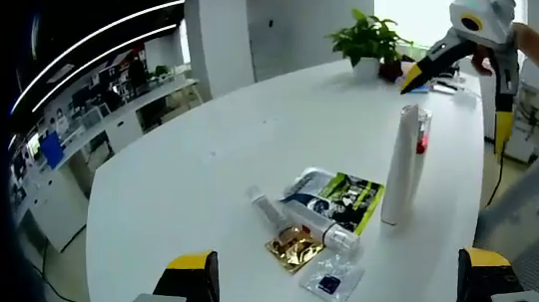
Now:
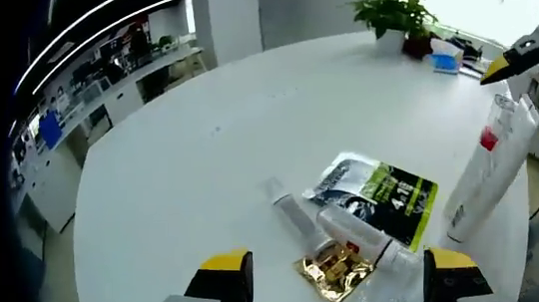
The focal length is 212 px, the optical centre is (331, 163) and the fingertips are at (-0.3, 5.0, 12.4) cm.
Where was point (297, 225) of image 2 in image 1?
[267, 214]
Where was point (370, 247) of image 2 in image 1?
[317, 228]
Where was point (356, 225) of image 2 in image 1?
[309, 214]
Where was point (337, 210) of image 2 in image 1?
[296, 204]
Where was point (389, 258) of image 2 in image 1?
[331, 236]
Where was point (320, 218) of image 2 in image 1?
[285, 210]
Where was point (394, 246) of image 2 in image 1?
[335, 227]
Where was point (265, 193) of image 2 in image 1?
[246, 197]
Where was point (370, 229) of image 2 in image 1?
[320, 217]
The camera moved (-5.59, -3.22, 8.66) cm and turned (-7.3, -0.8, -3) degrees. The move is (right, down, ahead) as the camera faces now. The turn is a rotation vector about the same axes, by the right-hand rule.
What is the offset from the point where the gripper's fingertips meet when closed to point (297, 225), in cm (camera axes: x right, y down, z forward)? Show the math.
In image 1: (267, 214)
Lens distortion: small
With the camera's turn undone = (267, 214) rotated by (7.3, 0.8, 3) degrees = (270, 183)
Disparity in y = 183 - 225 = -42 px
Pixels from centre = 183 - 163 = 20 px
Depth = (focal length · move down - pixels from centre · move ahead) / disparity = (212 · (-3.22) - 20 · 8.66) / (-42) = (-682.64 - 173.2) / (-42) = -855.84 / (-42) = 20.4 cm
Right of the camera ≈ -3.4 cm
Down from the camera ≈ 6.2 cm
From the fingertips = (right, down, depth) - fingertips = (-3.4, 6.2, 20.4) - (-0.3, 5.0, 12.4) = (-3.1, 1.2, 8.0) cm
Would closing now pinch that exact spot? no
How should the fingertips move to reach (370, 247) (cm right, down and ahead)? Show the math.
In image 1: (317, 228)
Lens distortion: too large to triangulate
Depth by eye ≈ 19.3 cm
Right of the camera ≈ 3.8 cm
Down from the camera ≈ 8.2 cm
From the fingertips = (right, down, depth) - fingertips = (3.8, 8.2, 19.3) - (-0.3, 5.0, 12.4) = (4.1, 3.2, 6.9) cm
Would closing now pinch that exact spot? no
